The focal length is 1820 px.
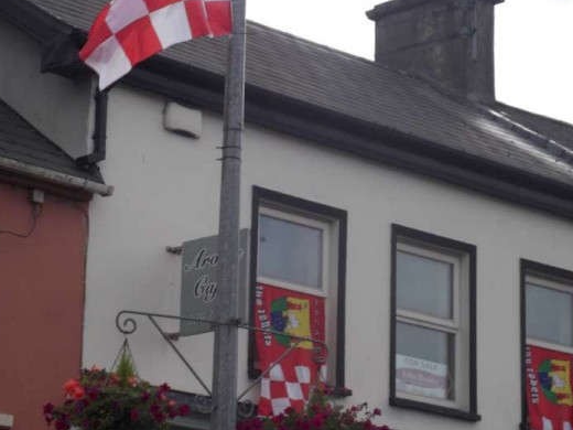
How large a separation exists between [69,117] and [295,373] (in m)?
3.13

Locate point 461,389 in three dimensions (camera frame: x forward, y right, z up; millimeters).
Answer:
(18550, 1776, -1776)

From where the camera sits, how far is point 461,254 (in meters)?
18.9

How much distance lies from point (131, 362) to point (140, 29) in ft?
9.58

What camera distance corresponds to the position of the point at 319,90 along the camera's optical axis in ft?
61.3

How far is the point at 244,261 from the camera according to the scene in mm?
14083

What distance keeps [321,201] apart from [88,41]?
4687mm

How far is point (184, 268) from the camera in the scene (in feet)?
50.7

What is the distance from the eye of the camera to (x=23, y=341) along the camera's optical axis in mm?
14690

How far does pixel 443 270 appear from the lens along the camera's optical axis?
1880 cm

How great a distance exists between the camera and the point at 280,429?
14.1 m

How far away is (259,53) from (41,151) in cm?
412

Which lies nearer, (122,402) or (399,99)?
(122,402)

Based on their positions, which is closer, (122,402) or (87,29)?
(122,402)

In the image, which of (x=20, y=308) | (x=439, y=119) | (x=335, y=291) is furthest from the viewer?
(x=439, y=119)

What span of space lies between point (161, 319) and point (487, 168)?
4.87 meters

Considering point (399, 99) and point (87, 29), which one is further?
point (399, 99)

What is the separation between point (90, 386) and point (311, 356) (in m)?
4.13

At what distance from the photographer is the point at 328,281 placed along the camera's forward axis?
17469 mm

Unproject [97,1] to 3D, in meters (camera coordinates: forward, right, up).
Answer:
(17.97, -1.86, 2.10)

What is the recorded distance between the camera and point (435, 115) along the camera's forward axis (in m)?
20.8

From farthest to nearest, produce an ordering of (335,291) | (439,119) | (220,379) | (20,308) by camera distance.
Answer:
(439,119), (335,291), (20,308), (220,379)

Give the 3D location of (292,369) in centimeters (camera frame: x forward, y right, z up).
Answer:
(1664, 6, -141)
